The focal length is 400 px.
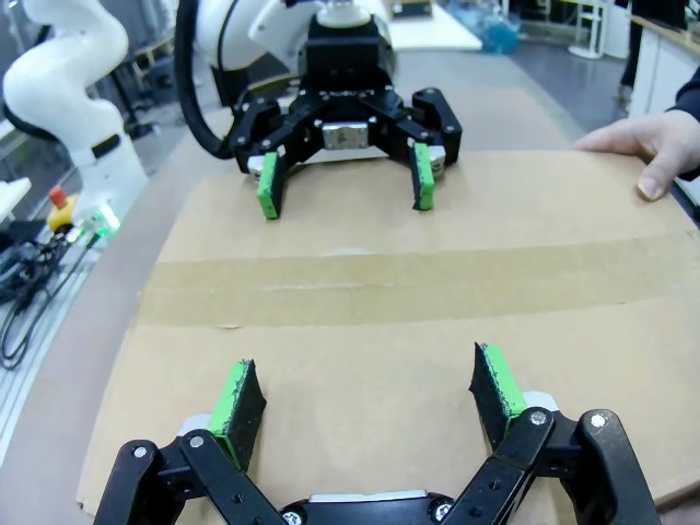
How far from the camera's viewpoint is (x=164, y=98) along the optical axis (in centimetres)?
345.4

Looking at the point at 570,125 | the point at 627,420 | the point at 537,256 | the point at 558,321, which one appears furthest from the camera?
the point at 570,125

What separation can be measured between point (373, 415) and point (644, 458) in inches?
4.01

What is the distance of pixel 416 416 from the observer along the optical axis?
0.430ft

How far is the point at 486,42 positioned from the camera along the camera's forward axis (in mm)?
3411

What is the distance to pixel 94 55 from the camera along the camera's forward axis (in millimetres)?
467

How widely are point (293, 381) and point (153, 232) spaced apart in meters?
0.361

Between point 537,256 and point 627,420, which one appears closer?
point 627,420

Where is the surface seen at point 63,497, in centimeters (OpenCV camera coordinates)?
(-21.7, 17.0, 21.2)

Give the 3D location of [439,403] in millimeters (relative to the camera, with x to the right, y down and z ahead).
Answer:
(31, 46, 134)

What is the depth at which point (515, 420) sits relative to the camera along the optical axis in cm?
9.4

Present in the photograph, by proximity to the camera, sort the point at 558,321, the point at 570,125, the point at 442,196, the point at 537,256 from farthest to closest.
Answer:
the point at 570,125, the point at 442,196, the point at 537,256, the point at 558,321

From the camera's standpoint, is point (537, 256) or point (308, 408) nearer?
point (308, 408)

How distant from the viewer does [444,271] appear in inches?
7.07

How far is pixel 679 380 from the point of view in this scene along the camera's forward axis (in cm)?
11.8

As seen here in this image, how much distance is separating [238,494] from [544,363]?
0.384 feet

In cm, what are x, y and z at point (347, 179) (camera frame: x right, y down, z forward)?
(-0.2, -5.9, 24.9)

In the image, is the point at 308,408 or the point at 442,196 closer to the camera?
the point at 308,408

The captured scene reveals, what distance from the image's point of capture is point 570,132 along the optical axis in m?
2.309

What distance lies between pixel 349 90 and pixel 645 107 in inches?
110.51

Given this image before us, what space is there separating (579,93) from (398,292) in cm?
367.5

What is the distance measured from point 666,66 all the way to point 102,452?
110.47 inches

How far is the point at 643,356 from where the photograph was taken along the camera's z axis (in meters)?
0.131
